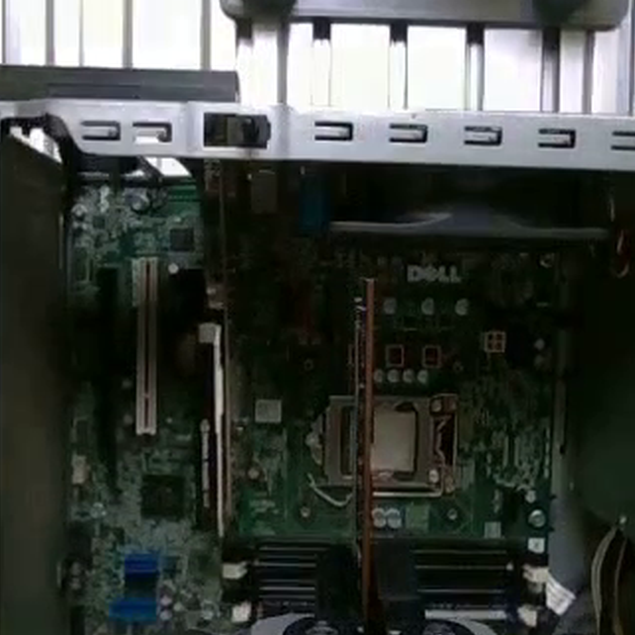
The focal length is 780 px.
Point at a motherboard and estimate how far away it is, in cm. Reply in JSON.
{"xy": [216, 297], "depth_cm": 32.7}
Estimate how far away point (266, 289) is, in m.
0.39
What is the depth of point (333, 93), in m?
0.40
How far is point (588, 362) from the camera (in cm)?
37.7
